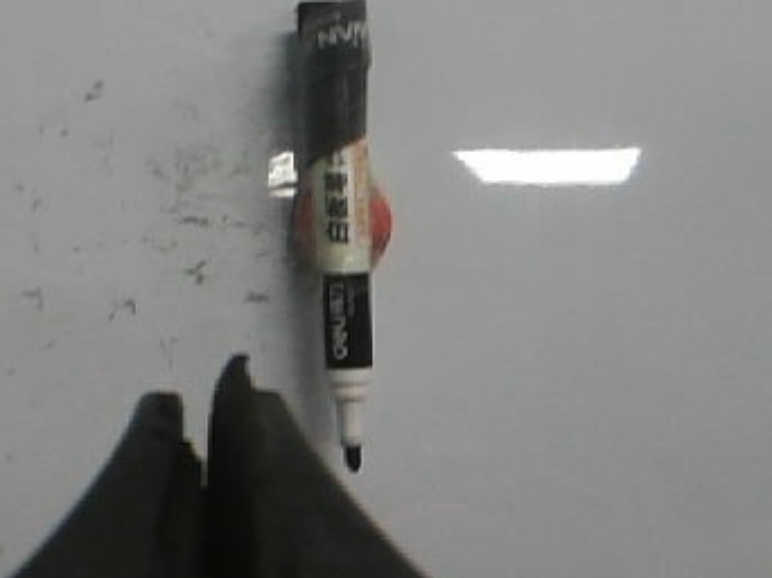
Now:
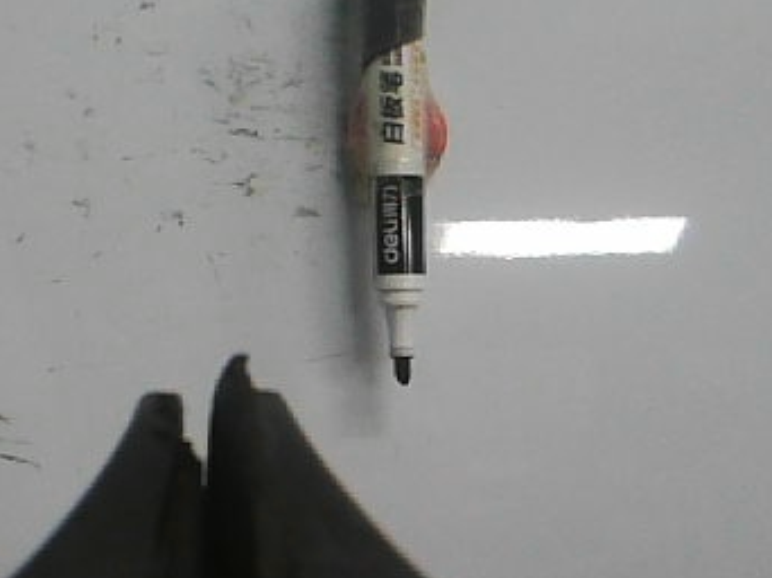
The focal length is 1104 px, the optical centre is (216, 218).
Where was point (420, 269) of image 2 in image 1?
[368, 363]
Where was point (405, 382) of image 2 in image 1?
[355, 469]
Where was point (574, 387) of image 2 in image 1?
[512, 459]
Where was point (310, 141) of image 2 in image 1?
[258, 228]
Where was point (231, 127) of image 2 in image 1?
[179, 216]
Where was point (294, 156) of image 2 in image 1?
[242, 243]
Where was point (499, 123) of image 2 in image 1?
[441, 206]
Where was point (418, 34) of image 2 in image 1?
[362, 133]
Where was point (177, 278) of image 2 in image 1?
[129, 366]
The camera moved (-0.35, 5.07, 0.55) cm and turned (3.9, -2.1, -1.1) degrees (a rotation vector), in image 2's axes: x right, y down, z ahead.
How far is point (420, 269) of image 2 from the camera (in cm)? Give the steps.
In image 1: (368, 363)
Lens distortion: small
Without the rotation = (368, 363) rotated by (-3.9, 2.1, 1.1) degrees = (408, 445)
Shift in y = 445 - 269 = 176 px
Pixels from centre = 445 - 218 = 227 px
Depth = (focal length · move down - pixels from centre · move ahead) / shift = (1104 · 5.07 - 227 · 0.55) / 176 = (5597.28 - 124.85) / 176 = 5472.43 / 176 = 31.1 cm
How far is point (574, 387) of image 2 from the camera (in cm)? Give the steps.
In image 1: (512, 459)
Lens distortion: small
Without the rotation = (512, 459) rotated by (-3.9, 2.1, 1.1) degrees = (556, 548)
Shift in y = 548 - 387 = 161 px
Pixels from centre = 548 - 218 = 330 px
Depth = (focal length · move down - pixels from centre · move ahead) / shift = (1104 · 5.07 - 330 · 0.55) / 161 = (5597.28 - 181.5) / 161 = 5415.78 / 161 = 33.6 cm
